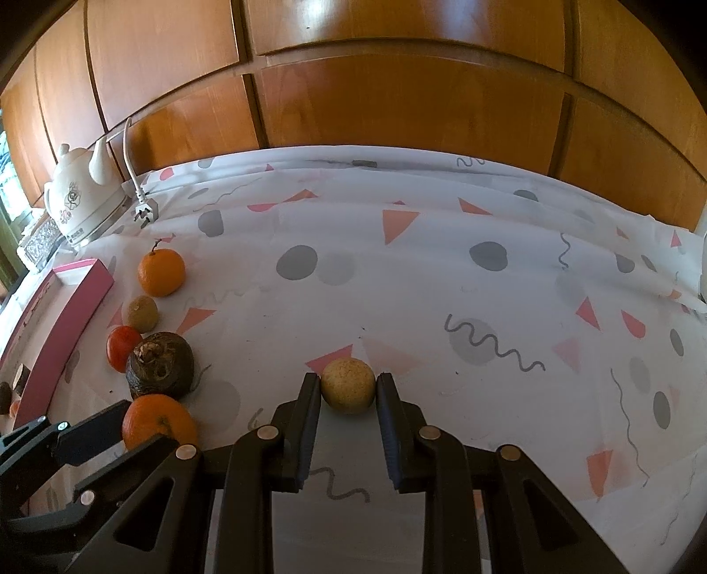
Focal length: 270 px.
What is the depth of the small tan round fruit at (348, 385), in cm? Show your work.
Real span ≈ 2.5 cm
Opposite edges: (345, 356), (352, 414)
Apparent span = sqrt((352 - 345)^2 + (414 - 356)^2) = 58 px
Depth = focal length * real span / apparent span = 270 * 2.5 / 58 = 11.6 cm
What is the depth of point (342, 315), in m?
0.16
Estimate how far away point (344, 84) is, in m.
0.23
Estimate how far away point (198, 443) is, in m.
0.11
